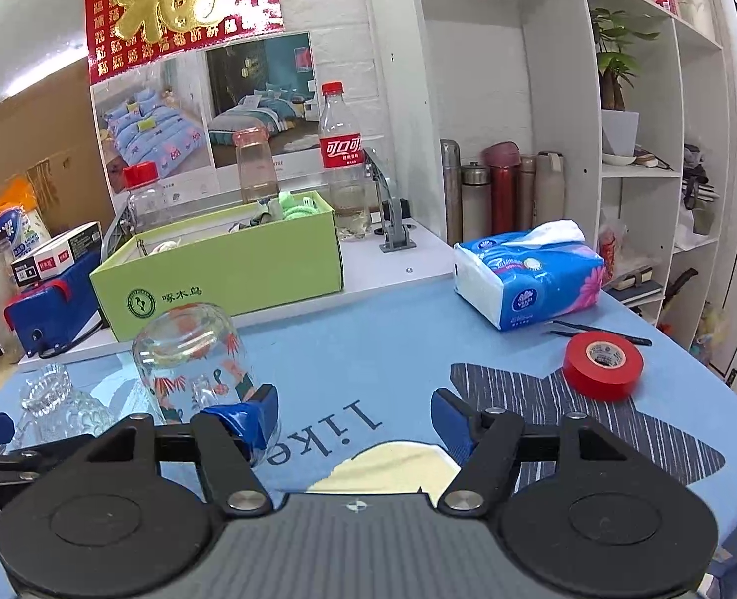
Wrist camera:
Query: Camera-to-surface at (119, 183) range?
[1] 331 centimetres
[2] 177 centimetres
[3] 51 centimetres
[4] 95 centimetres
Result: [3]
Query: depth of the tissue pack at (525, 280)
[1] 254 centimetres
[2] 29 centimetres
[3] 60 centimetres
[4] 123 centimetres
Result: [2]
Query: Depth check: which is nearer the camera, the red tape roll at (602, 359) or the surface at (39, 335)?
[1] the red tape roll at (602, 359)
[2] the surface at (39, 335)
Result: [1]
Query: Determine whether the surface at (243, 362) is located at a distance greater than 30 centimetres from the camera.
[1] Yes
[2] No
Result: [2]
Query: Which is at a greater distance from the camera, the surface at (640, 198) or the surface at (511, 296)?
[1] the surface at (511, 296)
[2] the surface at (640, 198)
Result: [2]
